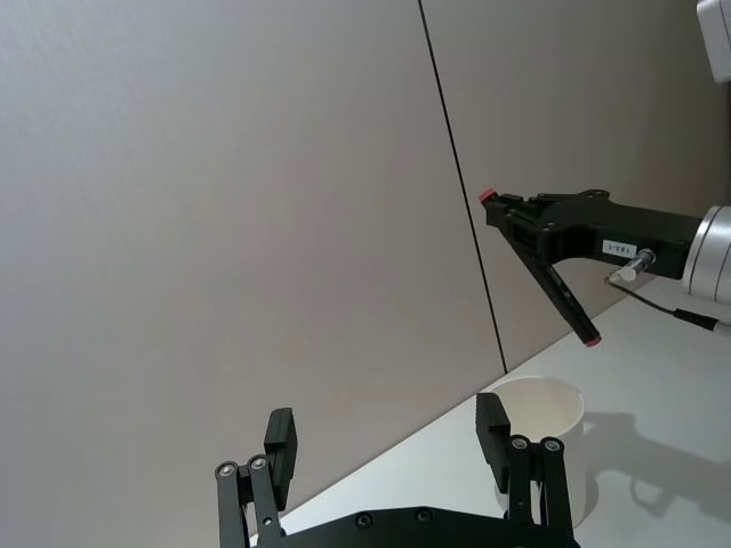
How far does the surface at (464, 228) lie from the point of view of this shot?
552 mm
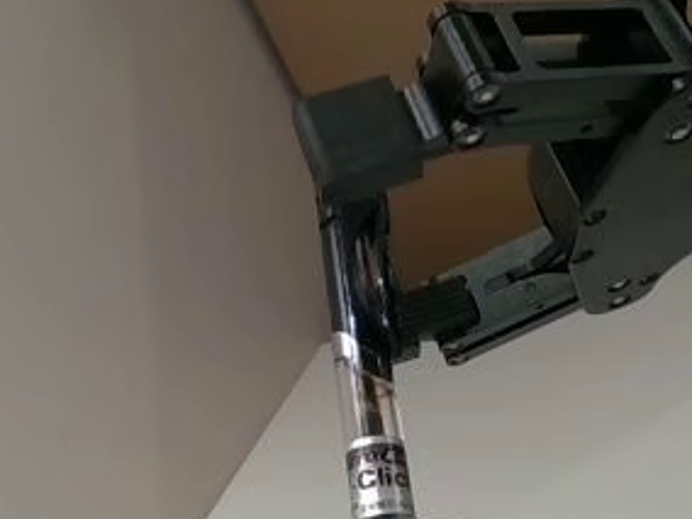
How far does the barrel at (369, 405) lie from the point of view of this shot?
175 mm
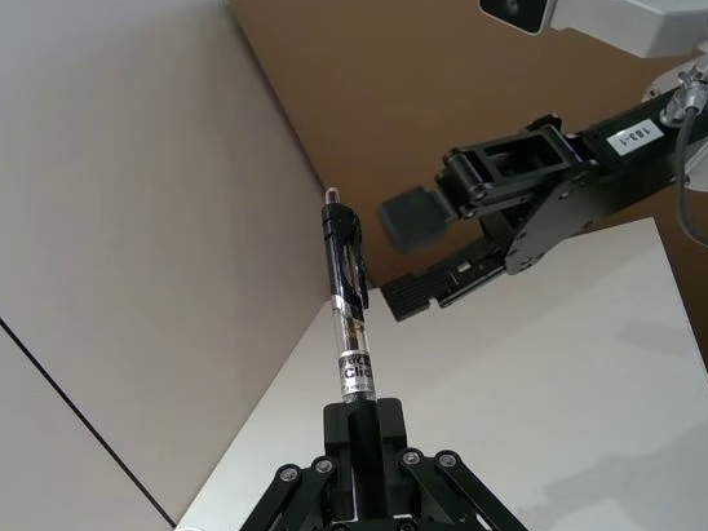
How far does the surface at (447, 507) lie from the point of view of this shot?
127 mm
